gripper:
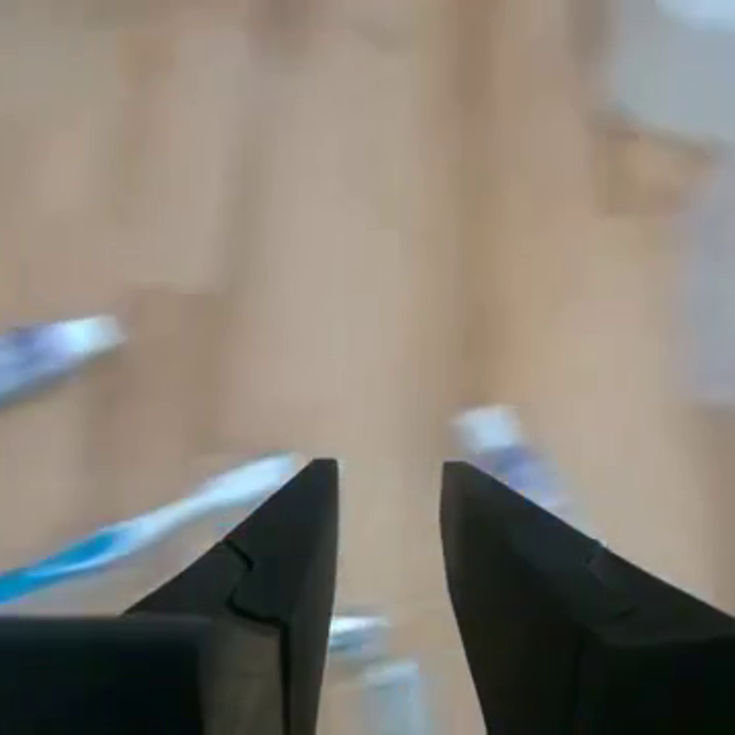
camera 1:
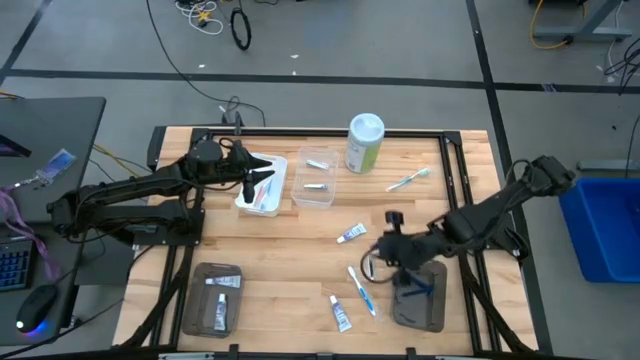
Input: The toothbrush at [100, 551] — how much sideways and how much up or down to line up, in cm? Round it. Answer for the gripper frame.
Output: left by 11; down by 11
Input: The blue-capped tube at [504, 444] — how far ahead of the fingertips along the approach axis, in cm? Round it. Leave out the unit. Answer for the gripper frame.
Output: 17
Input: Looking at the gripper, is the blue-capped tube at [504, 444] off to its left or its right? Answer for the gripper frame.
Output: right
